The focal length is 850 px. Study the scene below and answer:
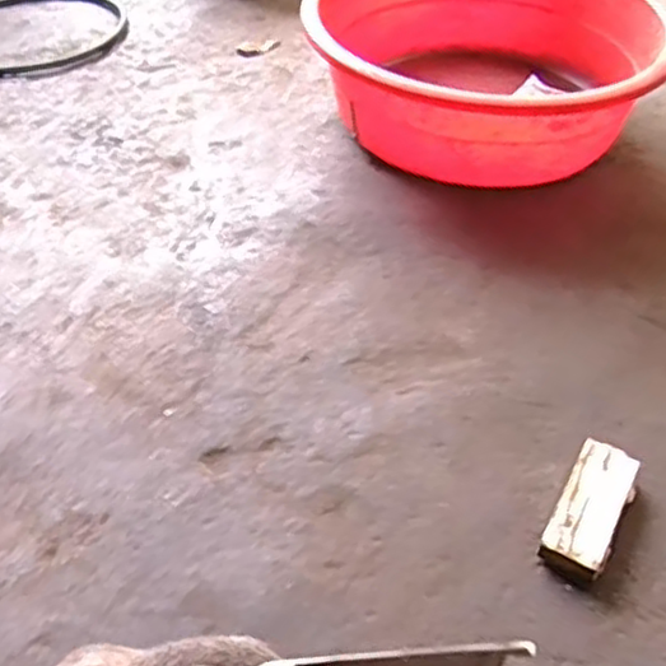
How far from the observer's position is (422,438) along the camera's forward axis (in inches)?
37.45

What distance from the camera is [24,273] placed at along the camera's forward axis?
115.0 cm

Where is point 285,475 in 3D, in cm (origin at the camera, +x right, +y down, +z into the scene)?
(-5.2, 15.6, 92.6)

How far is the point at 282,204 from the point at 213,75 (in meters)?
0.44

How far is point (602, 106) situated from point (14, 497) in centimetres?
90.8

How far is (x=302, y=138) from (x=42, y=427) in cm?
68.8

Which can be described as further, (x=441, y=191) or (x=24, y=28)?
(x=24, y=28)

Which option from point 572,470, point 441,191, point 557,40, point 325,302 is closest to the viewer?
point 572,470

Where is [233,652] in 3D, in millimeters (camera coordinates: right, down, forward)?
(-31, 99, 262)

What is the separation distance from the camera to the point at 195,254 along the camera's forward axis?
1184 mm

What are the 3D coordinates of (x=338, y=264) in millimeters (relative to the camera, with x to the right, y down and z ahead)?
(7, -95, 1170)

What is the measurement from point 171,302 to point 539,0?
923 mm

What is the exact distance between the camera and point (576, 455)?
92.0 cm

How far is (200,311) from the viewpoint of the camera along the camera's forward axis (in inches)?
43.09

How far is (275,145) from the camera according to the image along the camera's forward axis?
139.7 cm

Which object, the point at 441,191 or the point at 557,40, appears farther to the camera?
the point at 557,40

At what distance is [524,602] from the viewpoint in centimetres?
82.2

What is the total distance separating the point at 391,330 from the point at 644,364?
1.011 ft

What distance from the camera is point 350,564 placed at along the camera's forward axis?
81.8 cm

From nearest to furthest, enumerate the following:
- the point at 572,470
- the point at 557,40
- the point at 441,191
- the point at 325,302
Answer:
the point at 572,470 → the point at 325,302 → the point at 441,191 → the point at 557,40

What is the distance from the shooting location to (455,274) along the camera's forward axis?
3.792 feet

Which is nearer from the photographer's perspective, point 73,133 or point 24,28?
point 73,133

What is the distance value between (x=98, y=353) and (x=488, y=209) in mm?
601
